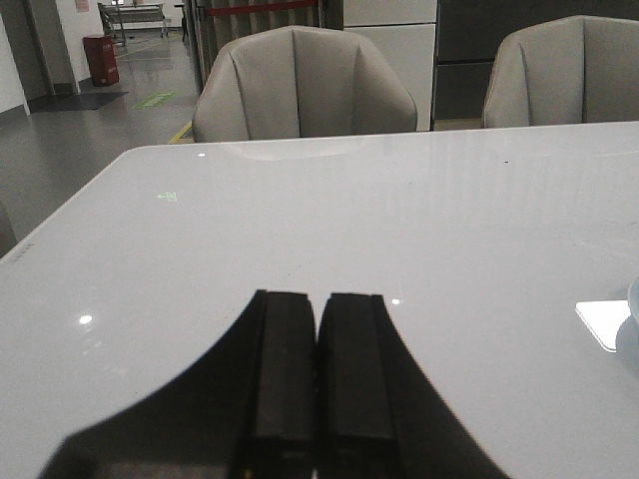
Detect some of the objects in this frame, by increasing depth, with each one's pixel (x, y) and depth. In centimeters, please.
beige chair: [576, 69], 103.1 cm
beige chair: [294, 81], 113.0 cm

